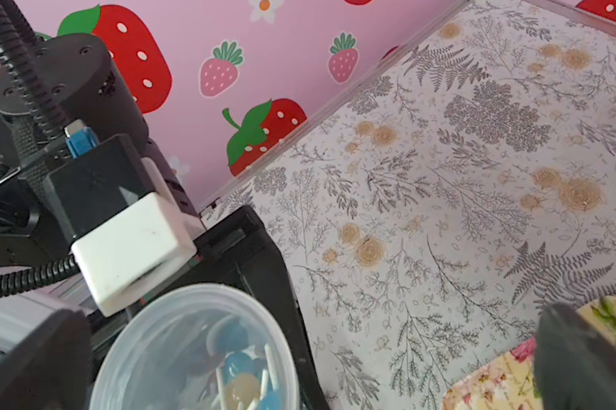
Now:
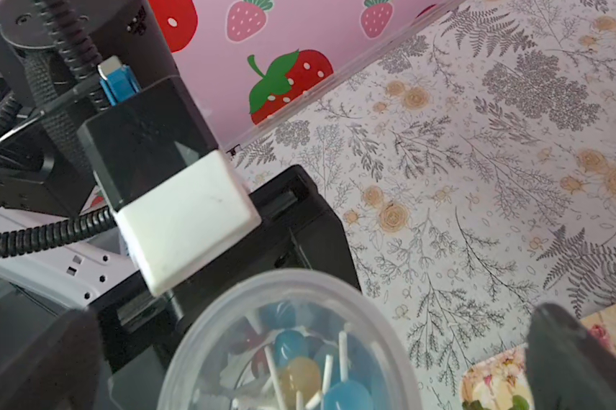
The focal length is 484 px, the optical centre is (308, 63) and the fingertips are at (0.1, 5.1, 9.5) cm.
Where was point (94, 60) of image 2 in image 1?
[62, 123]
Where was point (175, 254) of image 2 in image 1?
[116, 277]
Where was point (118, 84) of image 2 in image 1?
[80, 142]
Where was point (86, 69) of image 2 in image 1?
[56, 131]
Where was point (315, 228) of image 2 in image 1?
[258, 259]
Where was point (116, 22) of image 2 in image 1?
[88, 88]
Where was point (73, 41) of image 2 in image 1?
[45, 108]
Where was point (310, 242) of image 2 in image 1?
[253, 271]
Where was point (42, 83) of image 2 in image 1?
[27, 143]
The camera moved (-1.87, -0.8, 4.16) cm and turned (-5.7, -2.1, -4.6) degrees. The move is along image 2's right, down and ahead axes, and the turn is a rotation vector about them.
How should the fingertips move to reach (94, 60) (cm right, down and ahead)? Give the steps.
Same point in image 1: (62, 123)
Lens distortion: small, but non-square pixels can throw off triangulation
Depth by eye ~ 16.4 cm
Right of the camera = (x - centre x) * depth / focal length = (94 - 308) * 16.4 / 484 = -7.3 cm
Down from the camera = (y - centre y) * depth / focal length = (60 - 63) * 16.4 / 484 = -0.1 cm
Offset = (right, down, depth) - fingertips = (-7.3, -0.1, 16.4) - (0.1, 5.1, 9.5) = (-7.4, -5.2, 6.9) cm
Would the fingertips close on that exact spot? no
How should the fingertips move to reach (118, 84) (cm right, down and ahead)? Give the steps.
Same point in image 1: (80, 142)
Lens distortion: small, but non-square pixels can throw off triangulation
Depth by eye ~ 15.9 cm
Right of the camera = (x - centre x) * depth / focal length = (118 - 308) * 15.9 / 484 = -6.2 cm
Down from the camera = (y - centre y) * depth / focal length = (84 - 63) * 15.9 / 484 = 0.7 cm
Offset = (right, down, depth) - fingertips = (-6.2, 0.7, 15.9) - (0.1, 5.1, 9.5) = (-6.3, -4.4, 6.4) cm
Would the fingertips close on that exact spot? no
